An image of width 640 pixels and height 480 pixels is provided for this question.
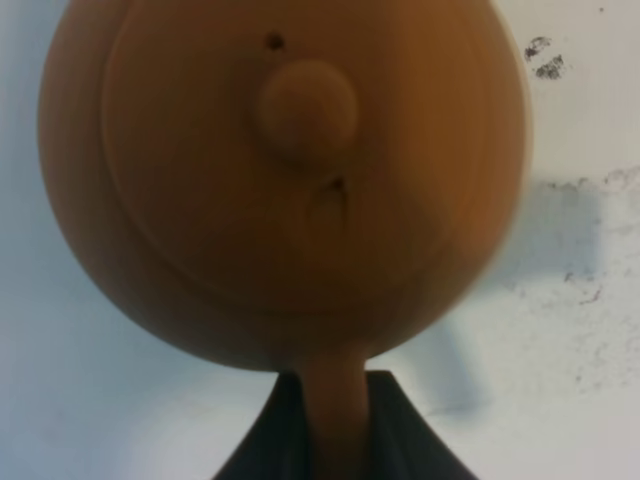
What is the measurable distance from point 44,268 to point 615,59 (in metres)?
0.161

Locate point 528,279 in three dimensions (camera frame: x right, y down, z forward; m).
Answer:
(0.058, 0.011, 0.170)

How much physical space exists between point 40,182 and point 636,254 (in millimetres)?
162

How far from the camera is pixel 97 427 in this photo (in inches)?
6.91

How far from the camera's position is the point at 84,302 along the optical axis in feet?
0.554

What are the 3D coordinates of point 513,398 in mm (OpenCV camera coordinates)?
(56, 46, 177)

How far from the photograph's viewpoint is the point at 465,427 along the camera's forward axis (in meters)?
0.178

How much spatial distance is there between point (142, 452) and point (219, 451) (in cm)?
2.2

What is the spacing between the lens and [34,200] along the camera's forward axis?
6.44 inches

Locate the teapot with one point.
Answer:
[290,181]

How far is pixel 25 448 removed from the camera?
0.580 ft

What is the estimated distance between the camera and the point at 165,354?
0.172 meters

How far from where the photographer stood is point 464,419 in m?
0.178

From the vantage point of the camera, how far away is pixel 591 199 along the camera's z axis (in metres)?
0.166

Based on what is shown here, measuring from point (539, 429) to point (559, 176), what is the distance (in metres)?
0.073
